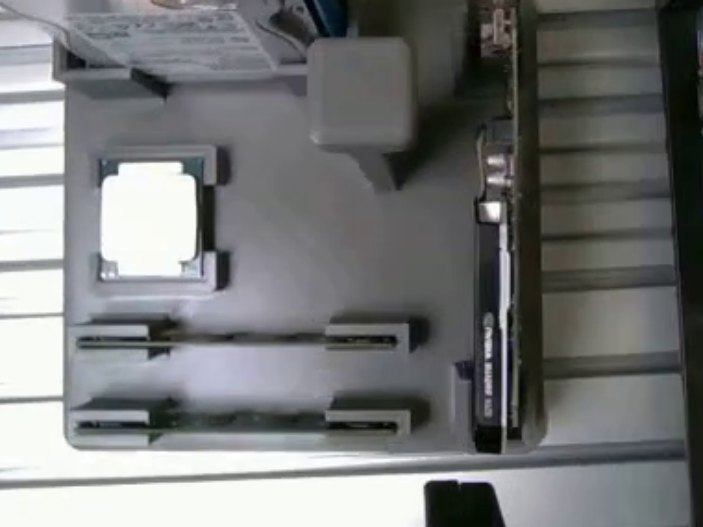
How much distance separates the camera from the ram @ [246, 422]? Report lengths in cm. Leave out the unit. 32.4
What's the depth of the grey parts tray @ [274, 278] in this frame? Report lengths in cm. Leave out the unit. 33.2
Tell me how far into the scene point [511, 233] sits, measured from the camera. Report lengths in cm. Leave out the unit. 24.9
I'm wondering how far the tall upright green card @ [496, 256] is from the grey parts tray @ [274, 278]. Report lengths in cm. Leave out the unit. 11.8
I want to know how far the tall upright green card @ [496, 256] is from the camera. Report lengths in cm. Leave out the unit. 25.0
